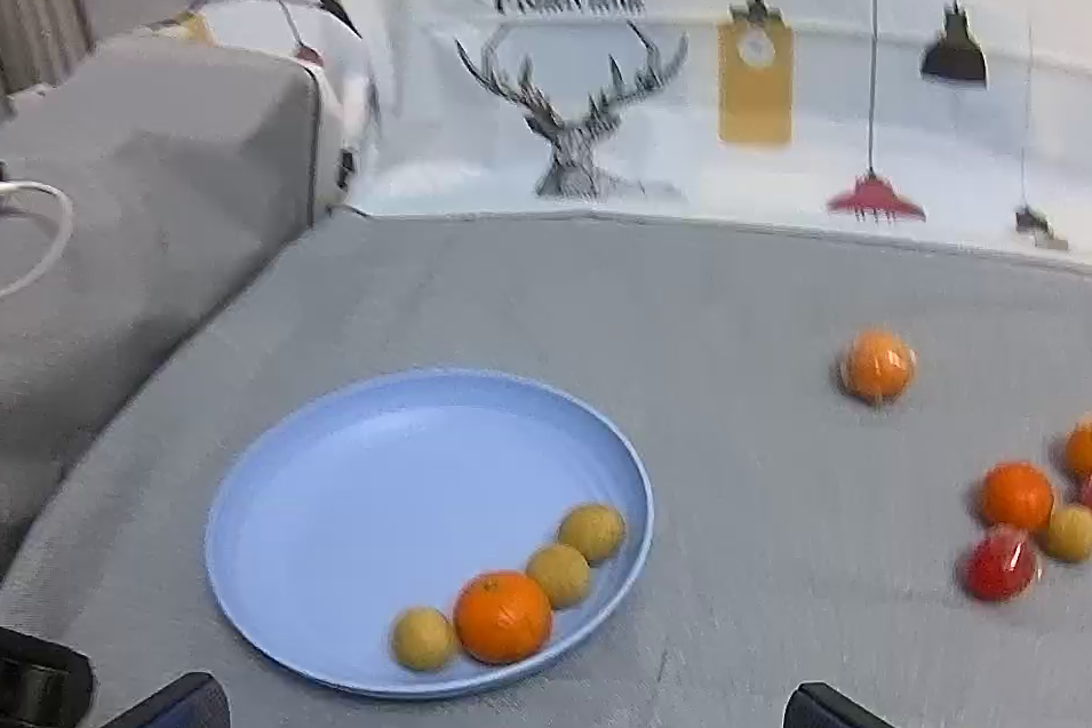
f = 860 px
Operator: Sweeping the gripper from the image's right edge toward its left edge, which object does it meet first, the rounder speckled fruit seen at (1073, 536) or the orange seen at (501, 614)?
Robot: the rounder speckled fruit
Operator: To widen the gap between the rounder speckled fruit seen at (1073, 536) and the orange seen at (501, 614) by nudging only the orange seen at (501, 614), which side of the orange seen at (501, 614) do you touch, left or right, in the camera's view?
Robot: right
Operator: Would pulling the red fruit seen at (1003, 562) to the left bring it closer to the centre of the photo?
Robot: yes
